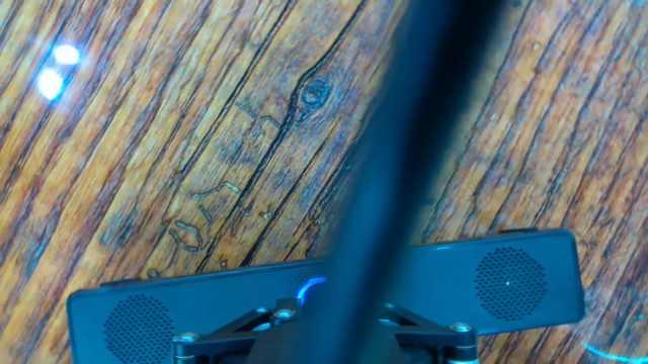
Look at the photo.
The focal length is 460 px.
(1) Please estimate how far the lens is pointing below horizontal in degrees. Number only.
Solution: 89
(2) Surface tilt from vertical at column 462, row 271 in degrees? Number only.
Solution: 87
